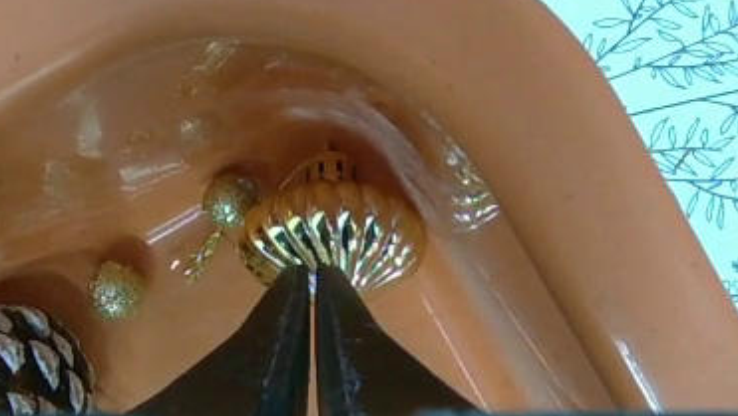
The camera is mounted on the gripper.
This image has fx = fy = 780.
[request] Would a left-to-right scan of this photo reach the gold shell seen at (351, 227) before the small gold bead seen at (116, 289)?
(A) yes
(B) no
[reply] (B) no
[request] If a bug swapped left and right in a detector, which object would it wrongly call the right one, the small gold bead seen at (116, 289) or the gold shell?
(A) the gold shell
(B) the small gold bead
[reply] (B) the small gold bead
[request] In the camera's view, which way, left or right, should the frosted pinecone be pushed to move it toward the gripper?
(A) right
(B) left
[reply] (A) right
